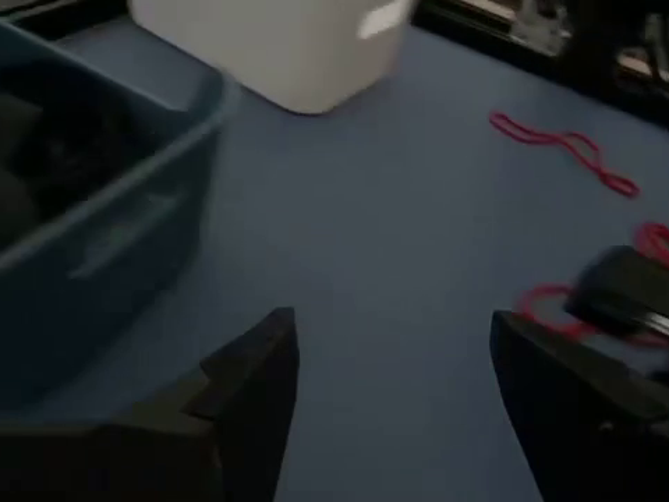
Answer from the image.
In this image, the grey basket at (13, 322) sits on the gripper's left.
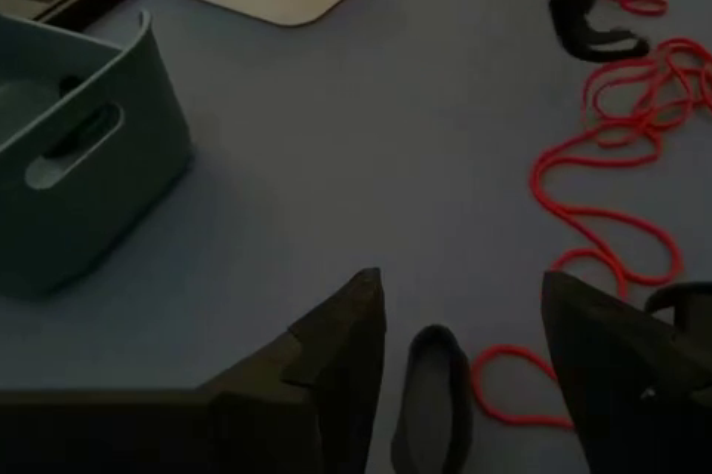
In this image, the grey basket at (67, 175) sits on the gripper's left.
